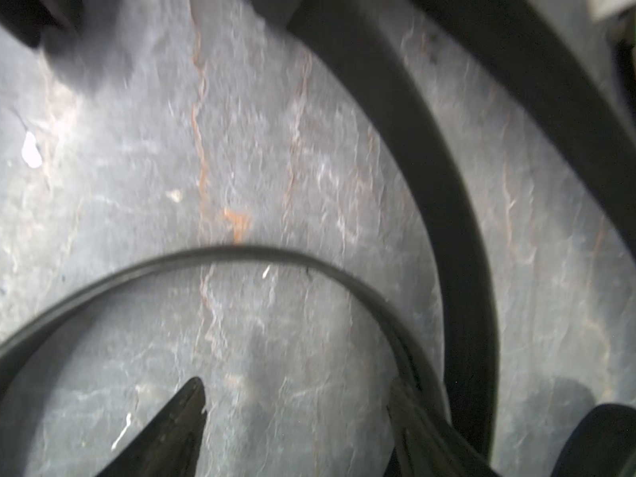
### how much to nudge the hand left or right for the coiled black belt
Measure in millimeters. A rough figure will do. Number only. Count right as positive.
+37

